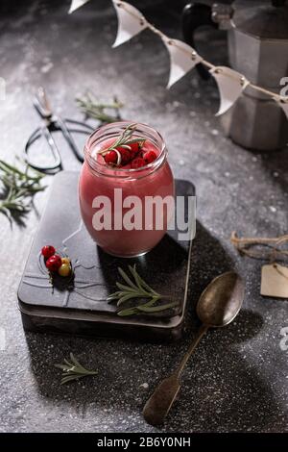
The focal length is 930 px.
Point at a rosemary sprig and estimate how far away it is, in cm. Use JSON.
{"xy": [137, 292], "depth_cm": 67.8}
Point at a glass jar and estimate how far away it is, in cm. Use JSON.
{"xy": [125, 194], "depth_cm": 66.8}
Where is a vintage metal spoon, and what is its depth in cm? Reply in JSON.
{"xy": [210, 315], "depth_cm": 69.4}
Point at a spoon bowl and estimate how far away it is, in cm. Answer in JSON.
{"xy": [221, 300], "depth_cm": 70.3}
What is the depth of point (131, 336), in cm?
68.4
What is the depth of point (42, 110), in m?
0.858
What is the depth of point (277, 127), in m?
0.829
